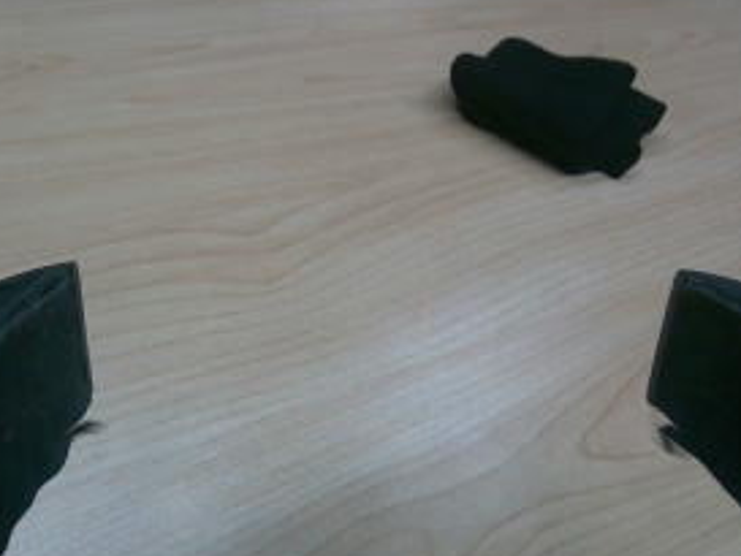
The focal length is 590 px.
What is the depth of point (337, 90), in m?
0.305
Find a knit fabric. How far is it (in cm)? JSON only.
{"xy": [549, 98], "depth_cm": 26.3}
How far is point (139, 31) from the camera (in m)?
0.336
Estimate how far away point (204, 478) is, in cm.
14.7
